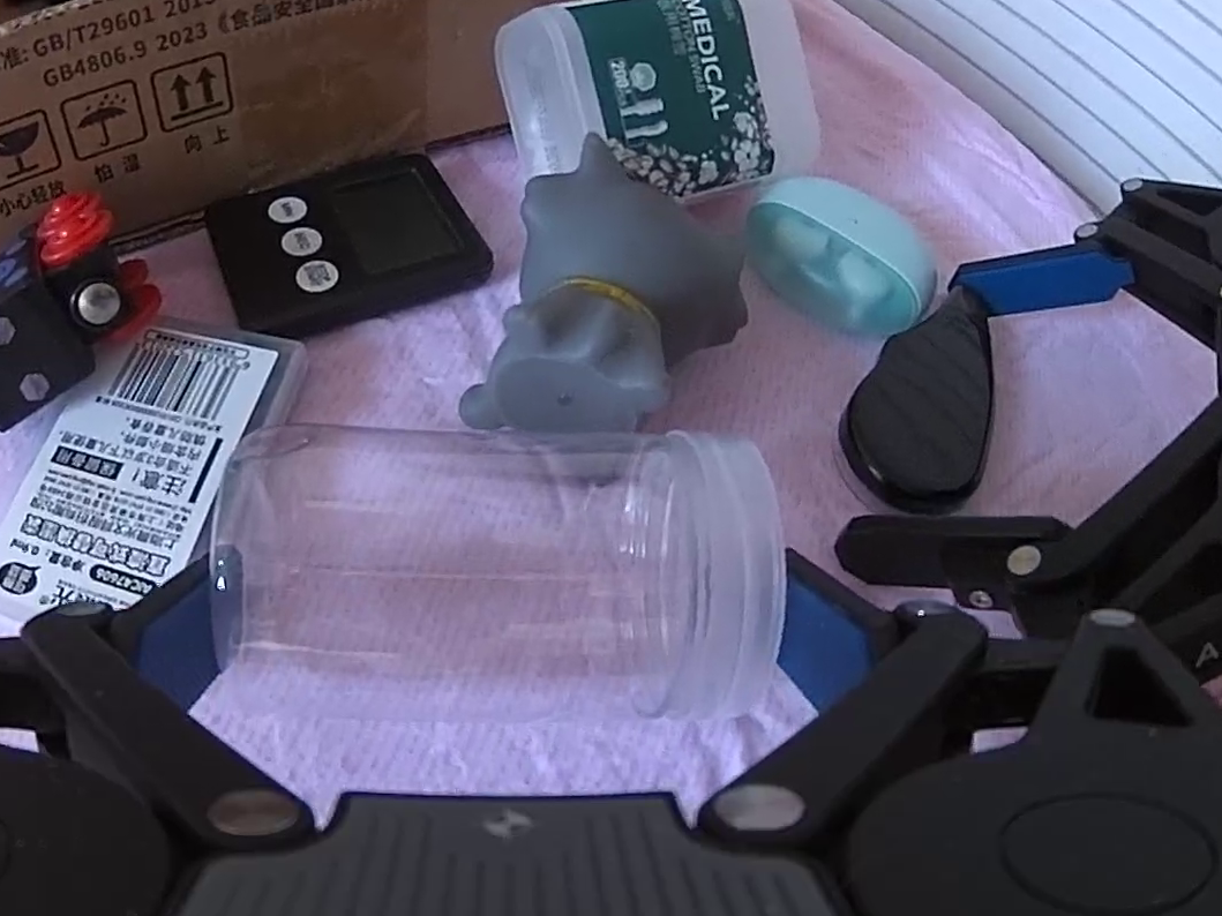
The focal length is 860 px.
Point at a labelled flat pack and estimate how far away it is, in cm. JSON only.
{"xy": [125, 470], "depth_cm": 17.4}
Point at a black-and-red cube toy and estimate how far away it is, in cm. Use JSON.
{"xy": [44, 314], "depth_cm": 17.0}
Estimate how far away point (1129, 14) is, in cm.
38.7
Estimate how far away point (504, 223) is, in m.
0.249
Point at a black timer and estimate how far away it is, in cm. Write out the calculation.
Location: (350, 245)
Edge pixels: (224, 282), (464, 211)
Size in the image = sqrt((464 - 224)^2 + (282 - 211)^2) = 250 px
Actual size ≈ 6.9 cm
Distance from the camera = focal length * actual size / size in the image = 860 * 6.9 / 250 = 23.7 cm
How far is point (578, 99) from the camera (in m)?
0.214
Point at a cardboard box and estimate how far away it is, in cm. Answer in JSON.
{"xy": [286, 43], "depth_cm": 21.0}
